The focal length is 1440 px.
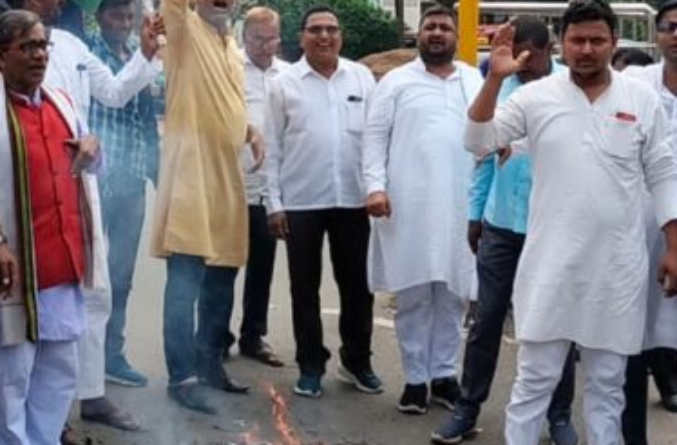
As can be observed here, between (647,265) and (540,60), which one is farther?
(540,60)

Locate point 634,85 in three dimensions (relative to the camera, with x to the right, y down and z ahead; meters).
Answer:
(1.16, -0.54, 5.60)

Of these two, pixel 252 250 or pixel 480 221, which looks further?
pixel 252 250

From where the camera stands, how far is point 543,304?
551cm

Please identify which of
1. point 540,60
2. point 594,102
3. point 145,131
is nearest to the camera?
point 594,102

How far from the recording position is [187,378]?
722 centimetres

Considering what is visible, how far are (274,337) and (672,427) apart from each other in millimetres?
3067

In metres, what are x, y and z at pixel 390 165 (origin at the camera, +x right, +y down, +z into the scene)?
(0.26, -0.29, 7.35)

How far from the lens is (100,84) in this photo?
7.07 m

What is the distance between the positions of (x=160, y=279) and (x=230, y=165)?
14.5ft

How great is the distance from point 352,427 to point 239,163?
1.44 meters

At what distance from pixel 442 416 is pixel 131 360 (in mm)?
2107

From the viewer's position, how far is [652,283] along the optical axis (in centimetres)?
596

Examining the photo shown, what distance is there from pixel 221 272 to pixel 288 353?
1.49 meters

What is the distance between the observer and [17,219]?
5.57 meters

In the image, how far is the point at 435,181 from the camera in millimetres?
7291

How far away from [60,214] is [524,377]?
1.92m

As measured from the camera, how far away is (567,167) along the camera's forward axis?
5506 mm

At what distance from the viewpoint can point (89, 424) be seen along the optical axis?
6.86 meters

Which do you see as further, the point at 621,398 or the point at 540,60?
the point at 540,60

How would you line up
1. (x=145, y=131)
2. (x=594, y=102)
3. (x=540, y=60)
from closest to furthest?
(x=594, y=102)
(x=540, y=60)
(x=145, y=131)

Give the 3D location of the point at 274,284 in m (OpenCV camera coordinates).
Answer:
(-0.51, 0.49, 11.43)

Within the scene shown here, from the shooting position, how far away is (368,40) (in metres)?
37.5
